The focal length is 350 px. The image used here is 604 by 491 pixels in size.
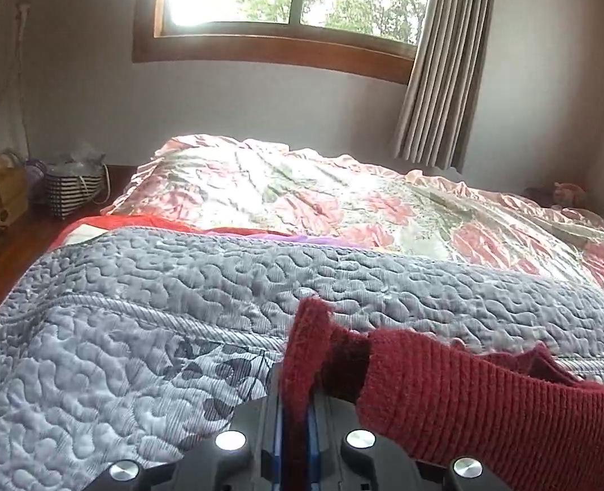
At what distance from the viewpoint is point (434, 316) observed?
1.032 feet

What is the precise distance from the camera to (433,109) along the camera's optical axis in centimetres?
141.6

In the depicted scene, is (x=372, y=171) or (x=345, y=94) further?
(x=345, y=94)

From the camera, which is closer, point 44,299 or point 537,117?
point 44,299

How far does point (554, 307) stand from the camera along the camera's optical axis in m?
0.32

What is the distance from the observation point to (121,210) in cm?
84.2

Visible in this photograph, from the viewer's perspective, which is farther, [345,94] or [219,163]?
[345,94]

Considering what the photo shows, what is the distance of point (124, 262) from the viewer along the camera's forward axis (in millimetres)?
338

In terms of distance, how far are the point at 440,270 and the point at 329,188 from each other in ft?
2.27

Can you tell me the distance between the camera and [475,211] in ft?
3.38

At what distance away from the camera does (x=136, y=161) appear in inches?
70.95

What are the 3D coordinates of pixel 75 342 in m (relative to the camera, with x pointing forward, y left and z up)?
(0.244, 0.195, -0.078)

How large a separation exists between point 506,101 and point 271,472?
5.963ft

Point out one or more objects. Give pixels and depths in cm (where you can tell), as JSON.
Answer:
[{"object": "dark red sweater", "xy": [519, 425]}, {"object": "grey quilt", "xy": [94, 350], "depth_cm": 24.6}]

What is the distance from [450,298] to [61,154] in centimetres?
219.3

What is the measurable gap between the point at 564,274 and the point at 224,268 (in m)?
0.99

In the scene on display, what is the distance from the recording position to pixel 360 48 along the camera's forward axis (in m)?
1.45

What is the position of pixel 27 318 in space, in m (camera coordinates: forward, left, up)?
(0.321, 0.337, -0.080)
